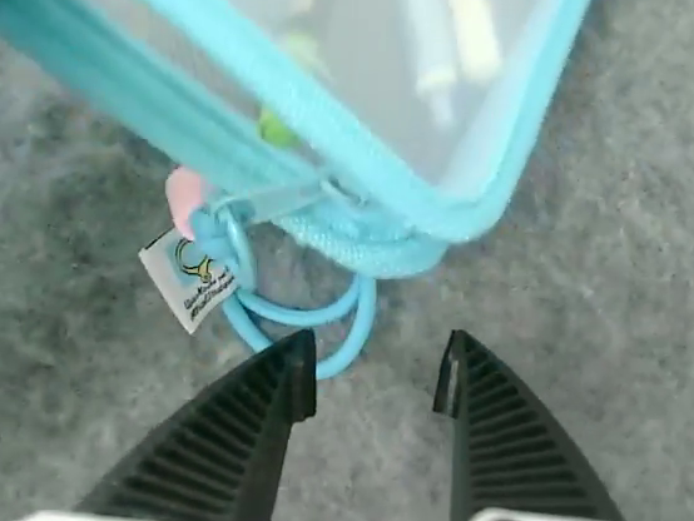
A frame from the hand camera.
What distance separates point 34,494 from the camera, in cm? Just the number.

18.4

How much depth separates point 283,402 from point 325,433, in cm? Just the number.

7.6

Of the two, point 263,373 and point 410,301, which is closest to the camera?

point 263,373

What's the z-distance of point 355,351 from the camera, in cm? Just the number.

19.0

